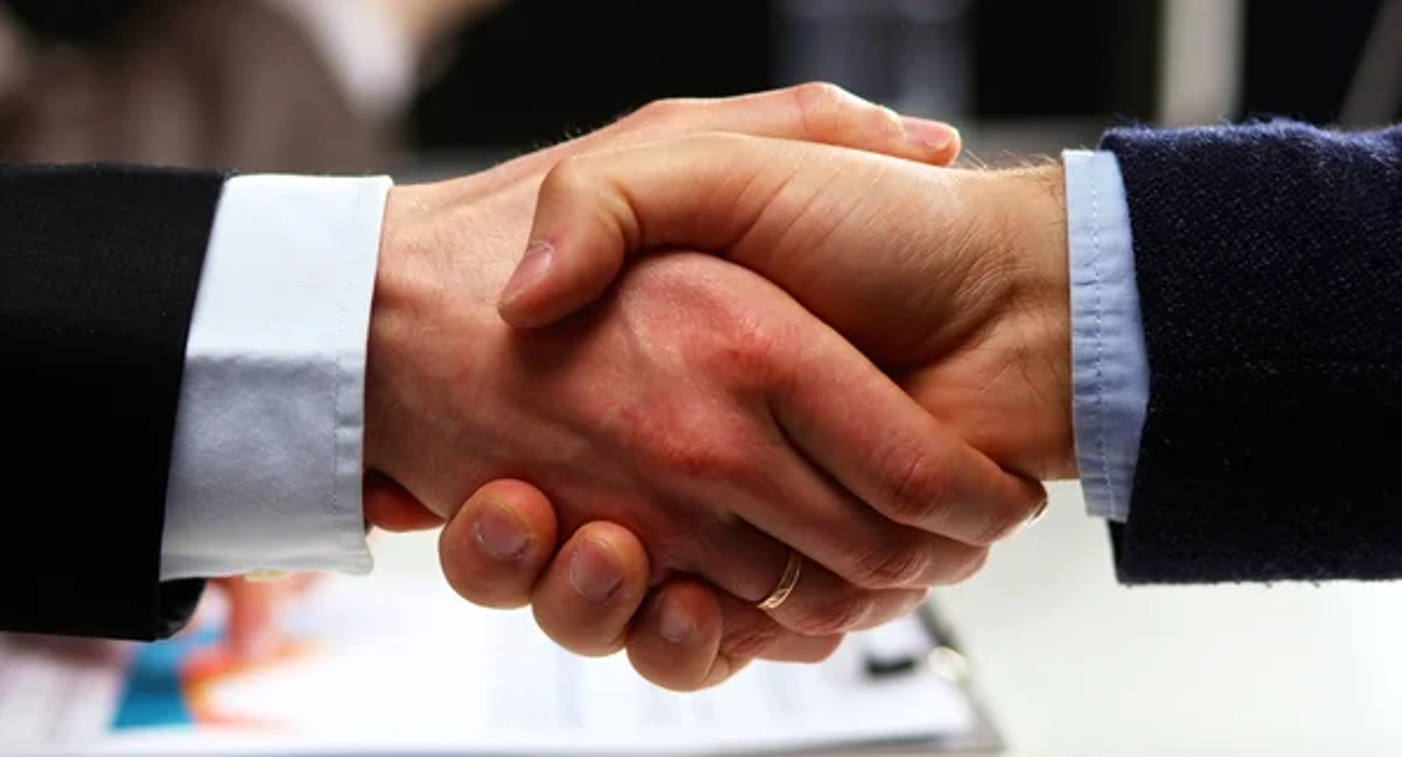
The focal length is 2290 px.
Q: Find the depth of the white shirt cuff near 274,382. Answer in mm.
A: 487 millimetres from the camera.
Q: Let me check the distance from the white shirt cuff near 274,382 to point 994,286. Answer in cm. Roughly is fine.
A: About 15 centimetres, straight-line.
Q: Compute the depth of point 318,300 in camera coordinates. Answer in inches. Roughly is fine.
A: Close to 19 inches.
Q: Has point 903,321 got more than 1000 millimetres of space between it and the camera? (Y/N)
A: N.
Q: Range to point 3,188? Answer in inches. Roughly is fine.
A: That's 19 inches.
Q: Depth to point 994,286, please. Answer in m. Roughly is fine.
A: Maybe 0.49 metres.
